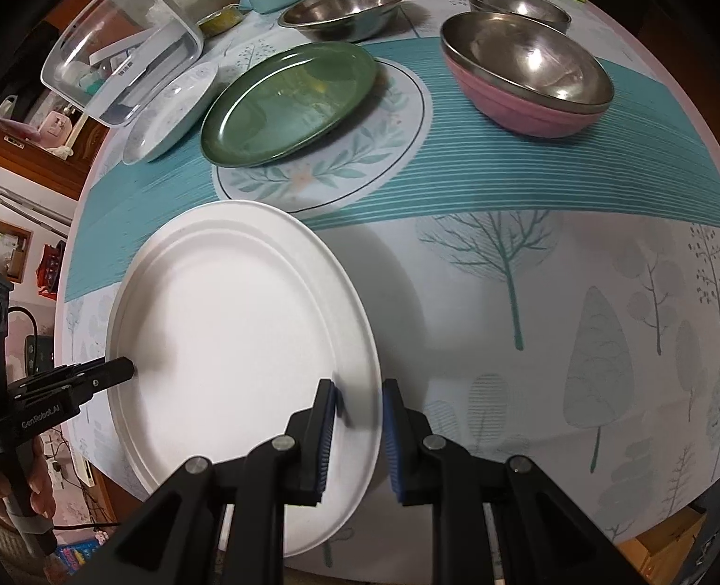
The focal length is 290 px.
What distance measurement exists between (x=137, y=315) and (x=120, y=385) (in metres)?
0.060

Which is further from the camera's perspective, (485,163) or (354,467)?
(485,163)

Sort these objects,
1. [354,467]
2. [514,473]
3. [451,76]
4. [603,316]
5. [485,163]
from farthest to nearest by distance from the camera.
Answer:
1. [451,76]
2. [485,163]
3. [603,316]
4. [354,467]
5. [514,473]

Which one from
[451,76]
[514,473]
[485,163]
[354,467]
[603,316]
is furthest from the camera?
[451,76]

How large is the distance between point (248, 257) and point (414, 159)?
0.125 m

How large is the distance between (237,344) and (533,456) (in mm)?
184

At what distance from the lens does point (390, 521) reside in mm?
135

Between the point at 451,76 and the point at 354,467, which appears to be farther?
the point at 451,76

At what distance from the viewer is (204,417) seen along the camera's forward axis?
14.9 centimetres

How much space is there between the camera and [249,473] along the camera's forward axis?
0.191 feet

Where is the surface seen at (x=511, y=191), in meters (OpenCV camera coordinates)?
(0.097, -0.066, 0.158)

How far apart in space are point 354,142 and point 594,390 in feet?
0.763

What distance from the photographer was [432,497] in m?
0.061

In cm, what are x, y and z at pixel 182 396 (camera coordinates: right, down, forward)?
(-11.8, 6.7, 15.5)

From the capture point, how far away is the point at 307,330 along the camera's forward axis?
0.446ft

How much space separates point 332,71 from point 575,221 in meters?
0.239

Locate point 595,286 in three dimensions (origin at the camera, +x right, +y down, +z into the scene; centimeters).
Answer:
(14.5, -0.7, 13.3)

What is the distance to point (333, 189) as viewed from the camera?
188 mm

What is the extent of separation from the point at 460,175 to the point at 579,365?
139mm

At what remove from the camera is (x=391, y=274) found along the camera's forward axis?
16.7cm

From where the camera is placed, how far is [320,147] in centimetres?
20.0

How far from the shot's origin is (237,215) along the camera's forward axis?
14.5cm
